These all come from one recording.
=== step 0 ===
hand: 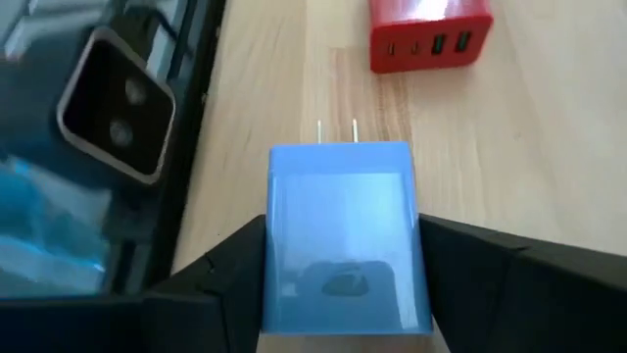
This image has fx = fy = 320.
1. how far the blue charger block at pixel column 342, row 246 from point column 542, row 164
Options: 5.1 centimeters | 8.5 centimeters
8.5 centimeters
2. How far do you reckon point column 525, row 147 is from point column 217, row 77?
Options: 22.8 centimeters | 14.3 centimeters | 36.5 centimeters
14.3 centimeters
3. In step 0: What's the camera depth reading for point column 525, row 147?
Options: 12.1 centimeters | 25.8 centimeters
12.1 centimeters
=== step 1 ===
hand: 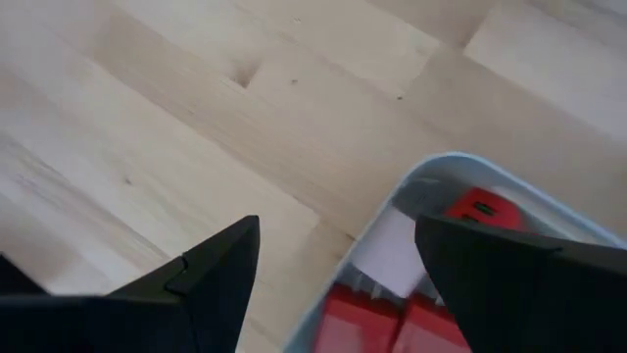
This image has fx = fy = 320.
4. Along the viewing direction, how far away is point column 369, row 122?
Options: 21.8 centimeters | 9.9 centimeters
21.8 centimeters
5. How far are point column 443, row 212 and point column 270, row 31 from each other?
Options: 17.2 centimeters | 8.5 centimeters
17.2 centimeters
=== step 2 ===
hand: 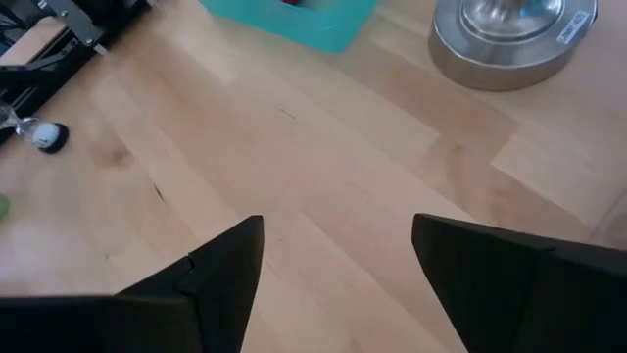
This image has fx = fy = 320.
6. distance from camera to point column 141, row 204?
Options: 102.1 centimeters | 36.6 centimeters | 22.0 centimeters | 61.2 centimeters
36.6 centimeters
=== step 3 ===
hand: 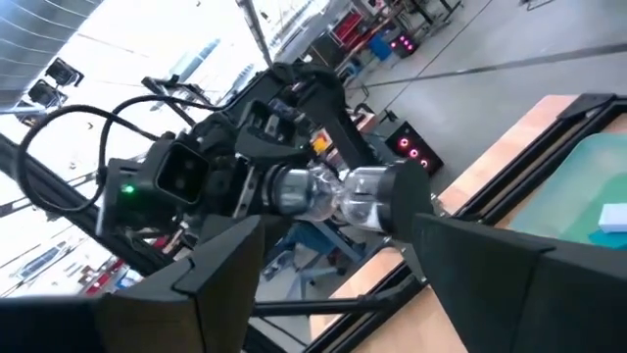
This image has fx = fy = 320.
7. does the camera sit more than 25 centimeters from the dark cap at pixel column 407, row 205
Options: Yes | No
No
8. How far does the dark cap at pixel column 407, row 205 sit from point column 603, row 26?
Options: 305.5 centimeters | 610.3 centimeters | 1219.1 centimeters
305.5 centimeters
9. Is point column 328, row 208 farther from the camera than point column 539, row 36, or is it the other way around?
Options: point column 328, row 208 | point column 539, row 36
point column 539, row 36
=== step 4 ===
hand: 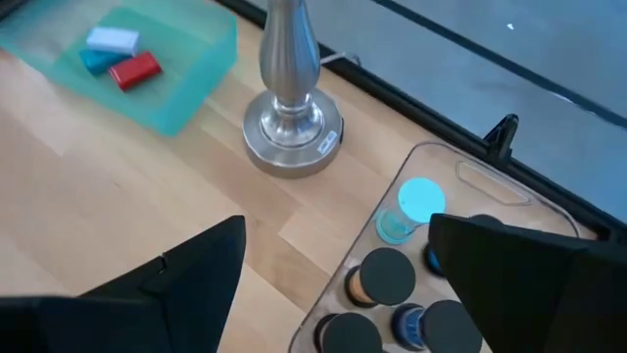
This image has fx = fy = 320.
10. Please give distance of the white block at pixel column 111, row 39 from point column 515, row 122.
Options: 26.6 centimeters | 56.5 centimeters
56.5 centimeters
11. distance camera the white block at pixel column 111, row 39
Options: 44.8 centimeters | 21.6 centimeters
44.8 centimeters
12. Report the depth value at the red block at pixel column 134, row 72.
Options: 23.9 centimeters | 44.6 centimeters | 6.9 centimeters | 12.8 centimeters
44.6 centimeters
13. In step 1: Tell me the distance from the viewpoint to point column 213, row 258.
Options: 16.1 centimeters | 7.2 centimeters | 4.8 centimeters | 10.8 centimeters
7.2 centimeters
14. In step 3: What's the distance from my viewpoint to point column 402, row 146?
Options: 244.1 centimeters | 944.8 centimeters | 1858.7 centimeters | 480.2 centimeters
244.1 centimeters
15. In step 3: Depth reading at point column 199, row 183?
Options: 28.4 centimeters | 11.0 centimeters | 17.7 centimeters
28.4 centimeters
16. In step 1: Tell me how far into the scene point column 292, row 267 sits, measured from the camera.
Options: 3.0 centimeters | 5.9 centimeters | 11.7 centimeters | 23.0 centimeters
23.0 centimeters
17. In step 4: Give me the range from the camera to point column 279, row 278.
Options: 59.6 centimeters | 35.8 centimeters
35.8 centimeters
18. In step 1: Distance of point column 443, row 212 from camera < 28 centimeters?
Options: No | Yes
Yes
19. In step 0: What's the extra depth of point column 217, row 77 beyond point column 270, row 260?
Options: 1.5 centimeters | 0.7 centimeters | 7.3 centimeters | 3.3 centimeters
7.3 centimeters
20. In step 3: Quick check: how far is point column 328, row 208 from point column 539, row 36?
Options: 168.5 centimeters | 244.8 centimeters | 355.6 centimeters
355.6 centimeters
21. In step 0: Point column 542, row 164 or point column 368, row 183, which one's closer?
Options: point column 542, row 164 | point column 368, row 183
point column 368, row 183
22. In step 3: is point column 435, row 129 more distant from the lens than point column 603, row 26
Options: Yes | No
Yes
